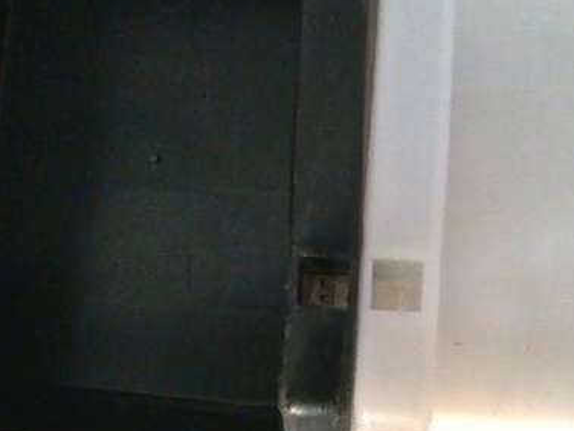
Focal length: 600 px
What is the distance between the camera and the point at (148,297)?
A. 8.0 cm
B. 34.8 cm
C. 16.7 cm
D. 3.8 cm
C. 16.7 cm
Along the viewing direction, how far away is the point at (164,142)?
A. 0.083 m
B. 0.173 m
B. 0.173 m
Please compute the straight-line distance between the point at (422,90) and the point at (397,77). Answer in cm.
0.4 cm.
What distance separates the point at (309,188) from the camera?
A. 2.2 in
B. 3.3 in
B. 3.3 in
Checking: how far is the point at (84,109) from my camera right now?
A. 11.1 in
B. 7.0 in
B. 7.0 in
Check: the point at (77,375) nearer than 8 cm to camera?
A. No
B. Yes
A. No
